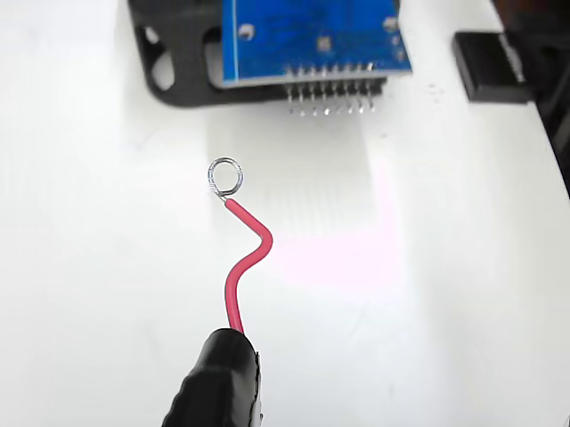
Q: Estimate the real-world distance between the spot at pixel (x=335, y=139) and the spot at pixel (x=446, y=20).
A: Approx. 0.135 metres
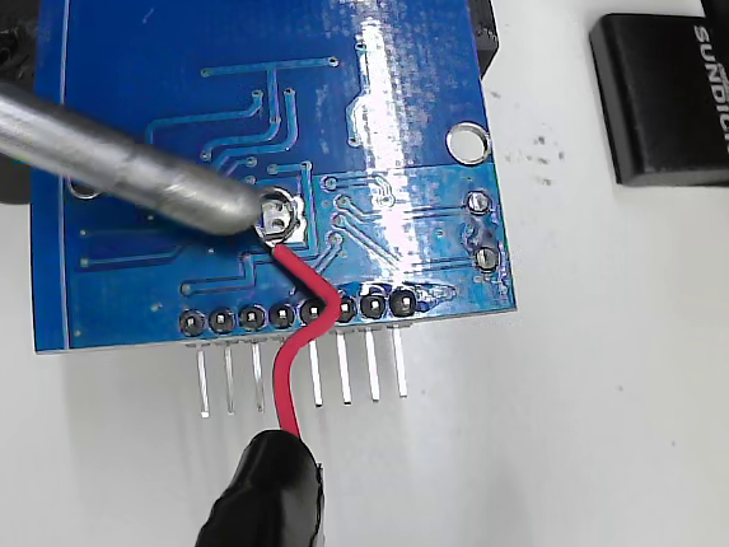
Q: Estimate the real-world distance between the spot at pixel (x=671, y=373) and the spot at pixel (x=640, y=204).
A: Approx. 0.050 metres
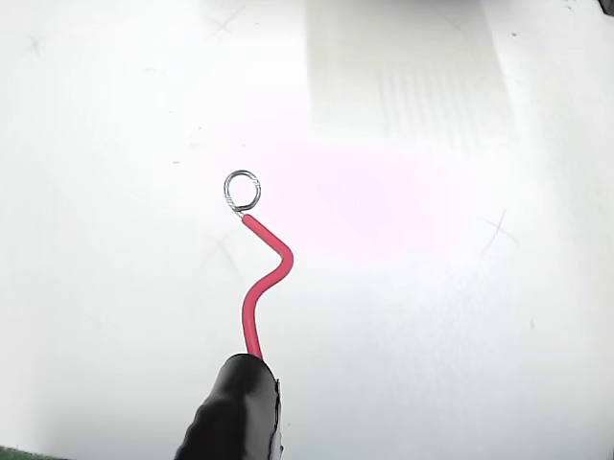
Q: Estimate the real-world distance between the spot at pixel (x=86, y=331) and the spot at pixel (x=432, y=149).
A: Approx. 0.157 metres
